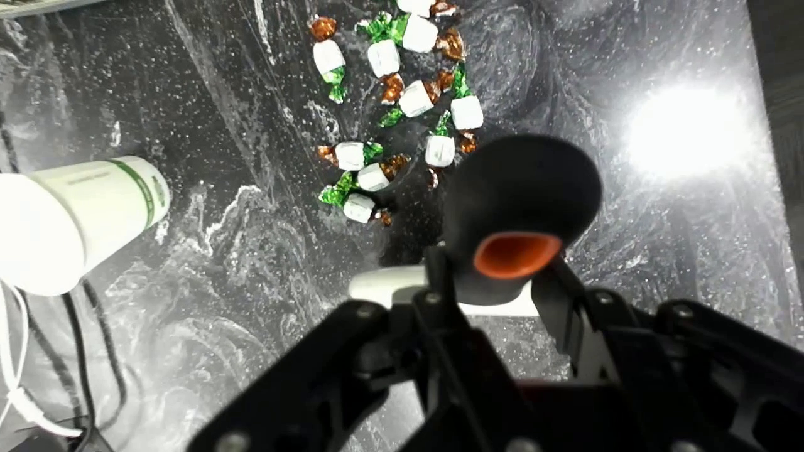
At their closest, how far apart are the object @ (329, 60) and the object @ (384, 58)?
1.7 cm
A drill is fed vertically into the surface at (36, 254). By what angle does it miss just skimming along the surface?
85 deg
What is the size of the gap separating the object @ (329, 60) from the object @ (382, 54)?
1.6 cm
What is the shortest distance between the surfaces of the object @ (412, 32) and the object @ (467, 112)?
2.6 cm
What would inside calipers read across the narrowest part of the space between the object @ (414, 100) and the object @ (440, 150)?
1.8 cm
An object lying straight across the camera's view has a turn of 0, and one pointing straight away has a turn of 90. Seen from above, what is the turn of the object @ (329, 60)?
73 deg
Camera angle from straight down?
25 deg
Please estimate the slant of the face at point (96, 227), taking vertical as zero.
11 deg
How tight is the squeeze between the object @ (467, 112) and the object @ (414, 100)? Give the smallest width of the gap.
1.4 cm
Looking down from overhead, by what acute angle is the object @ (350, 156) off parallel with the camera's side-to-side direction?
1 deg
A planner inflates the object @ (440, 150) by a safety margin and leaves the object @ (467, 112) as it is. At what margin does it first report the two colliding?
1.0 cm
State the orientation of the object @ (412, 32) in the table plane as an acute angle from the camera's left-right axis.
13 deg
